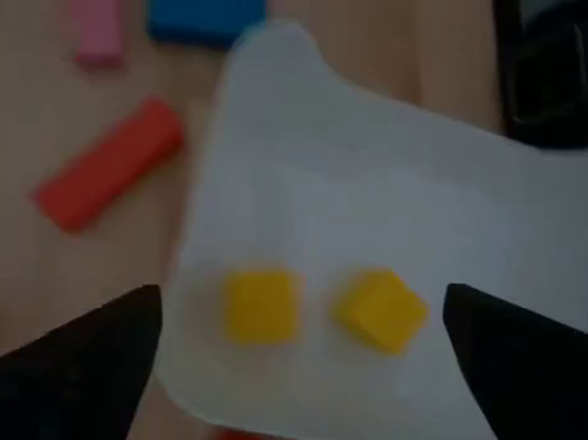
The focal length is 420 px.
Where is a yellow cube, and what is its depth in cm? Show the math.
Pixel: (381, 312)
Edges: (352, 285), (413, 336)
Size in pixels = √((413 - 352)² + (336 - 285)²) = 80 px
Physical size ≈ 3.9 cm
Distance = focal length × physical size / size in pixels = 420 × 3.9 / 80 = 20.5 cm
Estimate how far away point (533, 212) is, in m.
0.225
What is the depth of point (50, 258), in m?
0.201
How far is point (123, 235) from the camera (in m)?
0.208
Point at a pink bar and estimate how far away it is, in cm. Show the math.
Pixel: (93, 57)
Edges: (76, 34), (121, 33)
Size in pixels = √((121 - 76)² + (34 - 33)²) = 45 px
Physical size ≈ 2.2 cm
Distance = focal length × physical size / size in pixels = 420 × 2.2 / 45 = 20.5 cm
